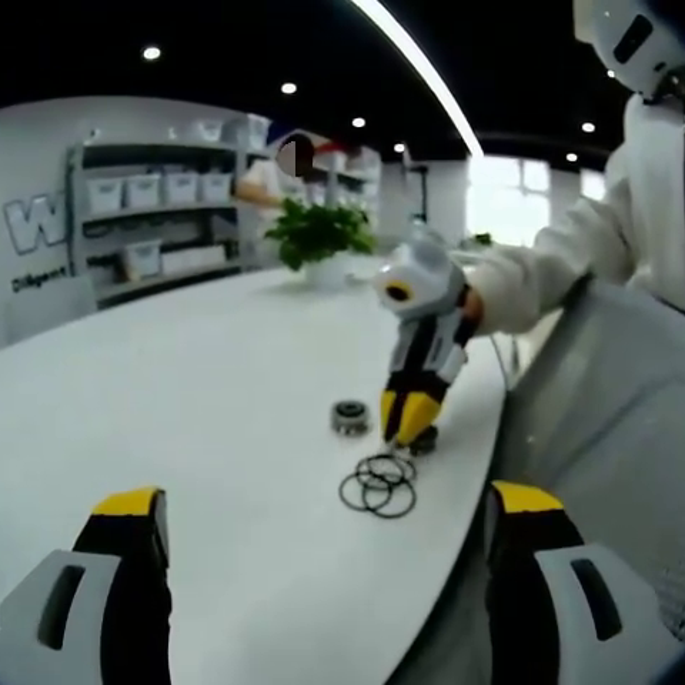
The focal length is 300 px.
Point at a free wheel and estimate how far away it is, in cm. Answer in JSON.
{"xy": [353, 418], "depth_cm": 29.8}
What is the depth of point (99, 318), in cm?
79.5
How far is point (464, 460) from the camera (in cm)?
25.3
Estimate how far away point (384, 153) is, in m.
4.65
